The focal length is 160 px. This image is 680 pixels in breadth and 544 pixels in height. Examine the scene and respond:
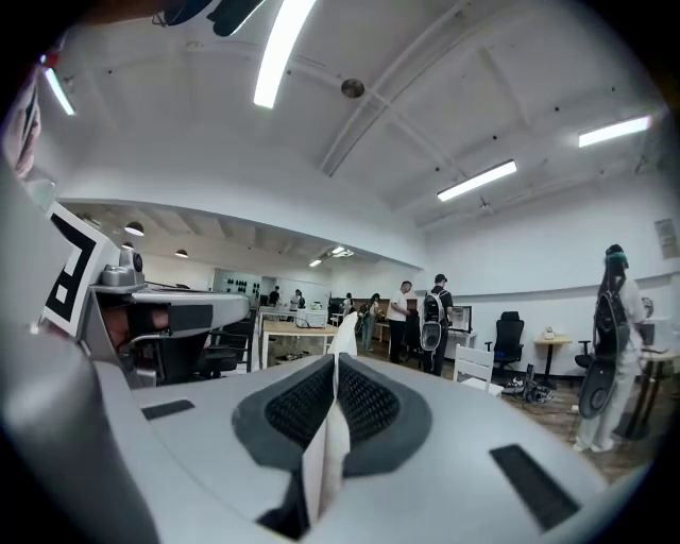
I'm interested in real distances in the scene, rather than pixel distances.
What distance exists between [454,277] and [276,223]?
3.41 meters

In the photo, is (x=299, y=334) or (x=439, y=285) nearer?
(x=299, y=334)

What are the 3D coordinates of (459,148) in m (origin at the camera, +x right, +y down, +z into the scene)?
(1.688, -1.754, 1.578)

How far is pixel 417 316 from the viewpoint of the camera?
131.12 inches

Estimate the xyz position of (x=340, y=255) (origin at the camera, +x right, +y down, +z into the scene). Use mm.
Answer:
(50, -550, 4906)

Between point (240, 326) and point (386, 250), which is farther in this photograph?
point (386, 250)

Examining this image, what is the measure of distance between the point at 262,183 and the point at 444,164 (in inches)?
106.22

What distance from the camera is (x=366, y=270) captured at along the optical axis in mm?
5432

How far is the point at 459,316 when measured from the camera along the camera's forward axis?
7.963ft

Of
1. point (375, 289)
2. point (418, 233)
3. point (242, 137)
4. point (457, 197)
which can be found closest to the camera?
point (242, 137)

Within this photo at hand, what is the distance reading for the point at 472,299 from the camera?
2571 mm

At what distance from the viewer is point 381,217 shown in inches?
114.41

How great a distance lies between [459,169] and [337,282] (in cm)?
473.4

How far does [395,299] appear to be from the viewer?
3084 mm

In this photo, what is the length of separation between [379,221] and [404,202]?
66.8 cm

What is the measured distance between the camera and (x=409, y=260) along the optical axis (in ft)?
10.29

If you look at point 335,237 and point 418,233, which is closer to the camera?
point 335,237

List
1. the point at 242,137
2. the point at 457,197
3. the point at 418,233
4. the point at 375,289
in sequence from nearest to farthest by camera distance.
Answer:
the point at 242,137 → the point at 457,197 → the point at 418,233 → the point at 375,289

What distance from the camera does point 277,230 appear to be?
2120 millimetres

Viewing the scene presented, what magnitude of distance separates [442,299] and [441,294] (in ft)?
0.24

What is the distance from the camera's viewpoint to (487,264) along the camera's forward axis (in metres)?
2.34

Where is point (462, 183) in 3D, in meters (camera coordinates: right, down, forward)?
(1.618, -1.179, 1.622)

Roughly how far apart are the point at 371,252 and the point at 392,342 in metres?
1.87
